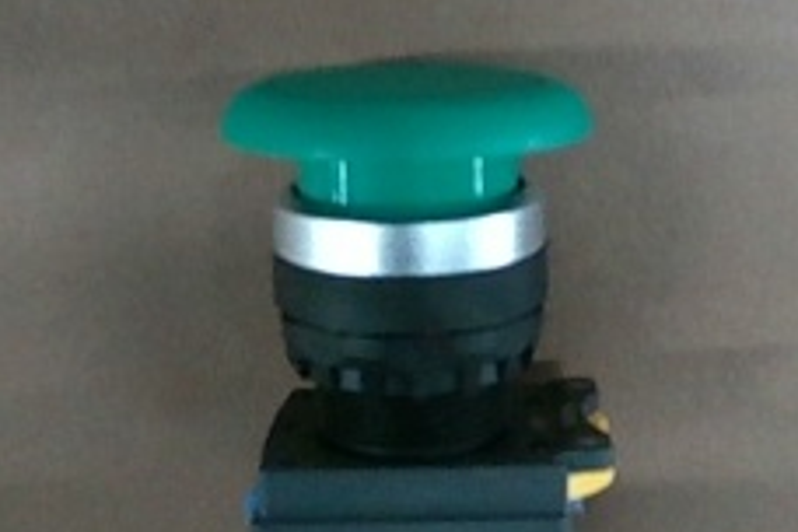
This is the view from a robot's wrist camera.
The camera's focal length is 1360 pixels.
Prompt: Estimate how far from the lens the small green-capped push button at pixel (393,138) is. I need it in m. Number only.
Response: 0.133

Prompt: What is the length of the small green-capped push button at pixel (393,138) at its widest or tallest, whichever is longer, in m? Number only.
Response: 0.037

